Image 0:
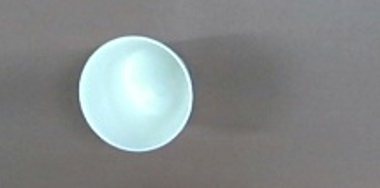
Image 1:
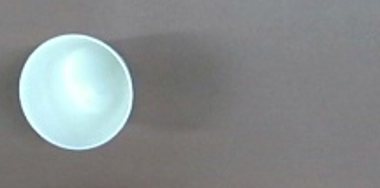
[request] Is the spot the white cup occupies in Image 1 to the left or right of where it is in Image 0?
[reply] Left
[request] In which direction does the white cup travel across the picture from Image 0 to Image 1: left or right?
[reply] Left
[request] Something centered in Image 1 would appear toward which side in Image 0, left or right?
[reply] Right
